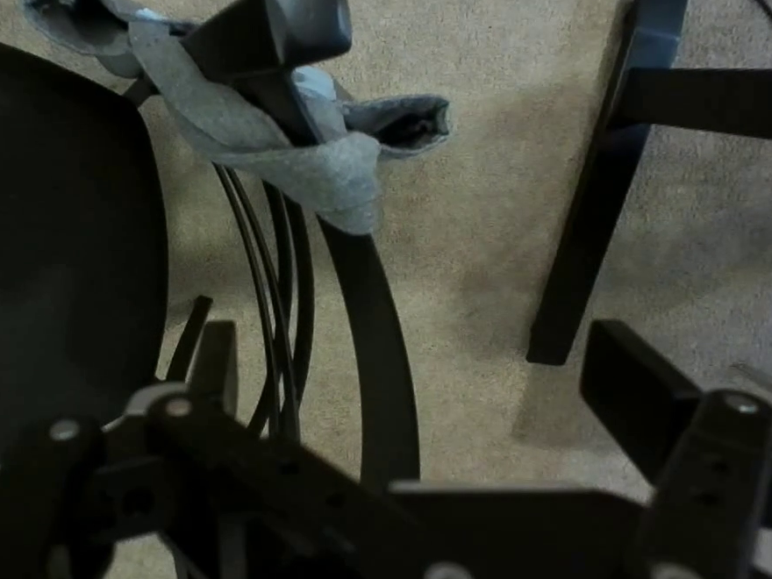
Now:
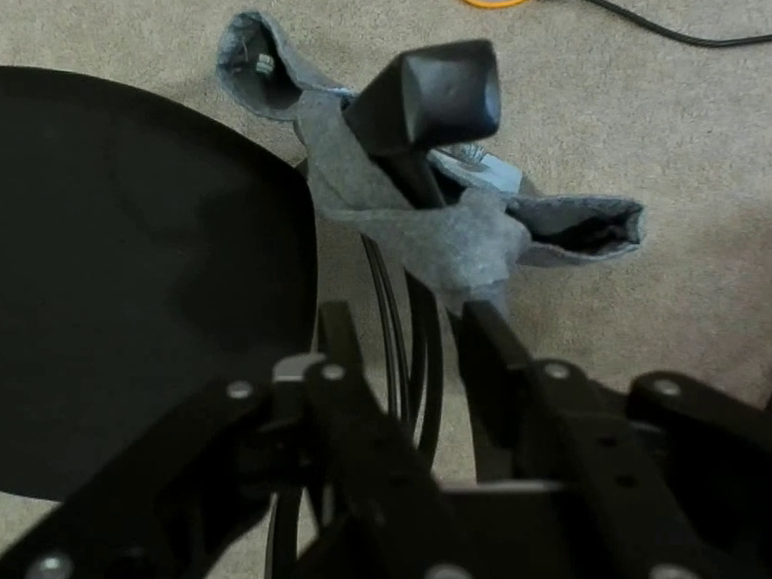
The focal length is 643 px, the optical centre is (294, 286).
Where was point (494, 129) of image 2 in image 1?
[347, 46]
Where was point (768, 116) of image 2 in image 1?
[534, 9]
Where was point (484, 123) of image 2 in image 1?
[338, 41]
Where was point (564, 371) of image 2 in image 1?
on the gripper
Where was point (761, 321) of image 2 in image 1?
[545, 191]
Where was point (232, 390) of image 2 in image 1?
on the gripper
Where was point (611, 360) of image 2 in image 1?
[432, 244]
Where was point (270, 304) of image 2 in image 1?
[122, 238]
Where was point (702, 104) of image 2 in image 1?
[482, 2]
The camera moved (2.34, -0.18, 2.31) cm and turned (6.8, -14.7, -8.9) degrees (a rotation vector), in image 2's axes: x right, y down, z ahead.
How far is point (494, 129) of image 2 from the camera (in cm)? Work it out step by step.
Same point in image 1: (347, 46)
Lens distortion: small
Corrected for the turn = (347, 46) rotated by (-6.8, 14.7, 8.9) degrees = (547, 142)
Parallax in x = 547 - 494 = 53 px
Pixels from centre = 547 - 294 = 253 px
Depth = (focal length * move right - pixels from centre * move ahead) / parallax = (643 * 2.34 - 253 * 2.31) / 53 = (1504.62 - 584.43) / 53 = 920.19 / 53 = 17.4 cm
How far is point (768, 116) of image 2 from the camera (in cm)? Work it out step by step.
Same point in image 1: (534, 9)
Lens distortion: small
Corrected for the turn = (534, 9) rotated by (-6.8, 14.7, 8.9) degrees = (772, 119)
Parallax in x = 772 - 768 = 4 px, too small to triangulate
Depth by eye ≈ 92.5 cm
